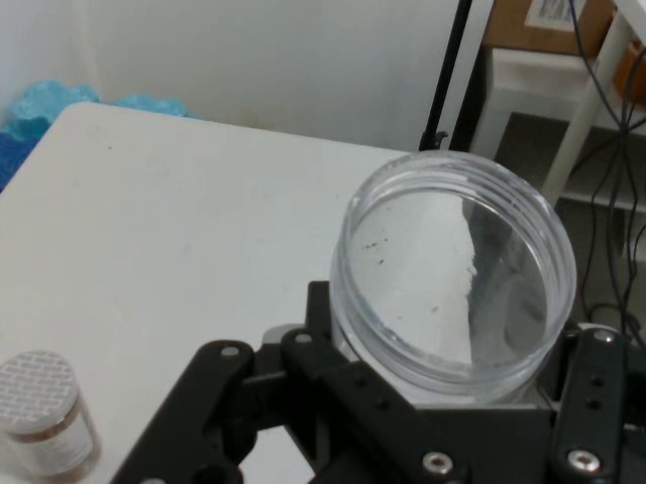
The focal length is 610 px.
Depth comparison between point (31, 391) and point (147, 52): which is farther?
=> point (147, 52)
Depth comparison between point (470, 139) and point (35, 225): which is farther?
=> point (470, 139)
Depth comparison between point (201, 220) and point (418, 40): which is farther?
=> point (418, 40)
How far from point (418, 40) is point (147, 52) (centimetres)?
=> 54.3 cm
